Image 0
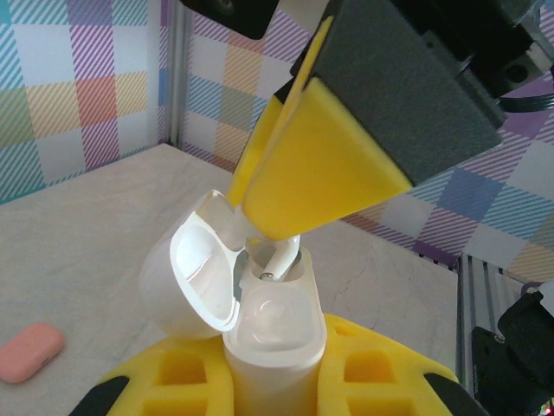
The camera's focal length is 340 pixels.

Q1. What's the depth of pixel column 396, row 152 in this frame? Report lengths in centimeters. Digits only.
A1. 7.8

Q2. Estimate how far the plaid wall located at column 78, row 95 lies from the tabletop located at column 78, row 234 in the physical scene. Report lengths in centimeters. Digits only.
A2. 26.8

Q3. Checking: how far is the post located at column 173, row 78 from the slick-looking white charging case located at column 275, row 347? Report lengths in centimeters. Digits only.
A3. 83.4

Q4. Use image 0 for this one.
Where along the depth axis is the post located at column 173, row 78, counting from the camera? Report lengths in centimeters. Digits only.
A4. 79.6

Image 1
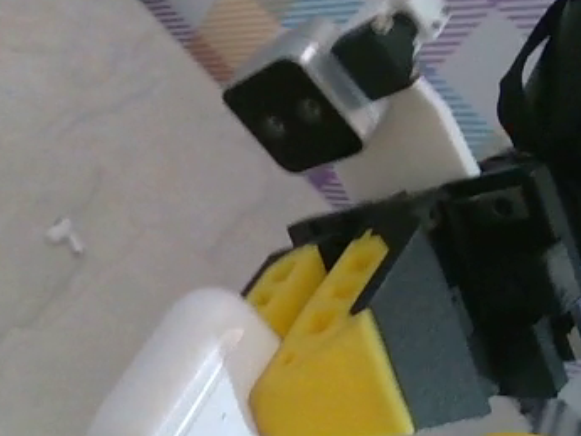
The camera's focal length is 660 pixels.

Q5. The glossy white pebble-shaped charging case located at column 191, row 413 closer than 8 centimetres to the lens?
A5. no

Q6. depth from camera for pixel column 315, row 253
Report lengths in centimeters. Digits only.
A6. 21.8

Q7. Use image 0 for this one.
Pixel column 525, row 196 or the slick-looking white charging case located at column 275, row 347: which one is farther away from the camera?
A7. pixel column 525, row 196

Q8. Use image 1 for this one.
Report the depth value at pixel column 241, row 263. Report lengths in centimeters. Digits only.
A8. 61.0

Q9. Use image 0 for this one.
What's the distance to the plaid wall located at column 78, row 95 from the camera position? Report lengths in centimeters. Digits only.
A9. 61.3

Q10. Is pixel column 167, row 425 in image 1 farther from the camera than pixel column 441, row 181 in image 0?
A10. no

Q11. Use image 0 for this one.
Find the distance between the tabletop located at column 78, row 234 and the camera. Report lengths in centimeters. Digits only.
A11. 51.9

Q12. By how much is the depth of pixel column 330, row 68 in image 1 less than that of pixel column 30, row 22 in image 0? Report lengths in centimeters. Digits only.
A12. 29.6

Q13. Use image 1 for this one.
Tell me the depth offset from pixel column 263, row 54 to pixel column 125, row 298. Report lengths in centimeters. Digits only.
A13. 28.5

